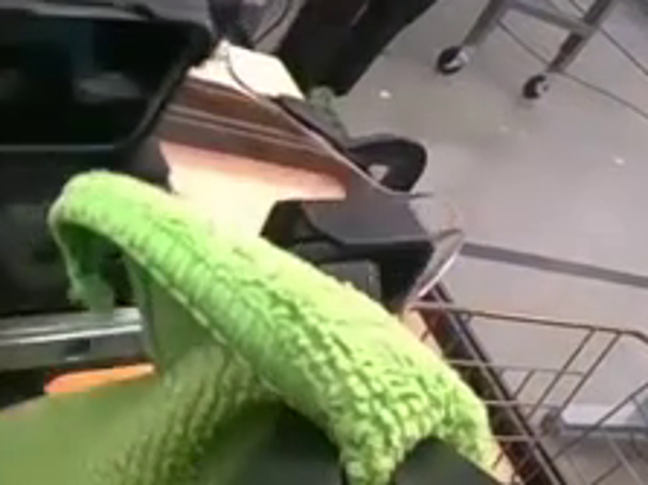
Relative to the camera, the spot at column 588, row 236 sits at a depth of 331.0 centimeters.
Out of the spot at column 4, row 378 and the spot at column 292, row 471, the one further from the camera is the spot at column 4, row 378.
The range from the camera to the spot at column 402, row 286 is 21.2 centimeters.
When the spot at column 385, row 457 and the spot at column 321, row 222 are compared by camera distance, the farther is the spot at column 321, row 222.
